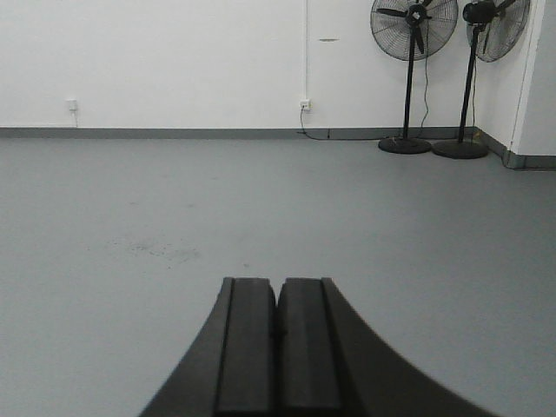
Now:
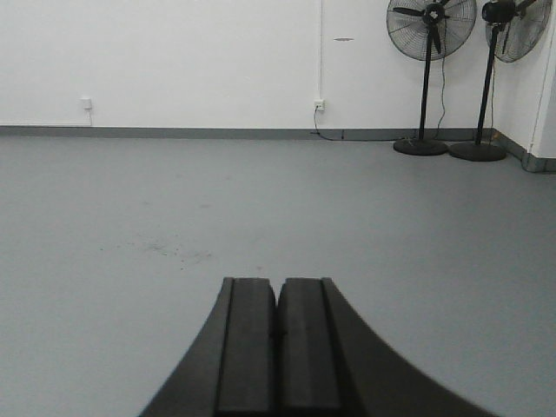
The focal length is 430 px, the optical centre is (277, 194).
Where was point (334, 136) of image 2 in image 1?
[320, 136]
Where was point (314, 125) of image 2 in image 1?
[301, 125]
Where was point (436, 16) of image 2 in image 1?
[419, 16]
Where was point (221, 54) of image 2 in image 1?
[206, 54]
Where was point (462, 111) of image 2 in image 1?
[445, 110]
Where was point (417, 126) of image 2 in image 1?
[401, 125]
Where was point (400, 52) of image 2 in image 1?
[384, 52]
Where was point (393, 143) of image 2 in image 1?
[378, 142]
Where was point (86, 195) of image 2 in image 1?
[72, 196]
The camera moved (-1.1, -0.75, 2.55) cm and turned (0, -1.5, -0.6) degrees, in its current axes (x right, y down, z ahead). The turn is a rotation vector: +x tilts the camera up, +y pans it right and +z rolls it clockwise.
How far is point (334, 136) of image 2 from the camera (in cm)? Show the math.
In image 1: (320, 136)
Lens distortion: small
Corrected for the turn = (320, 136) rotated by (0, 1.5, 0.6) degrees = (332, 136)
Parallax in x = 332 − 334 = -2 px, too small to triangulate
Depth ≈ 366.7 cm
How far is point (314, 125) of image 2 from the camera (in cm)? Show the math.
In image 1: (301, 125)
Lens distortion: small
Corrected for the turn = (301, 125) rotated by (0, 1.5, 0.6) degrees = (313, 125)
Parallax in x = 313 − 314 = -1 px, too small to triangulate
Depth ≈ 365.6 cm
